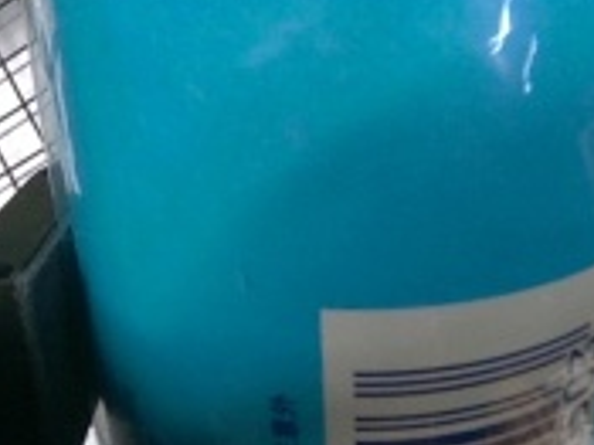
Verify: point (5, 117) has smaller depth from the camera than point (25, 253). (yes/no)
No
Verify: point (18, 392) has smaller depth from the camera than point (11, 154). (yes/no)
Yes
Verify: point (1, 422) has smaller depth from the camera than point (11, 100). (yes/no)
Yes
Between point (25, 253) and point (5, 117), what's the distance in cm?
13.3 cm
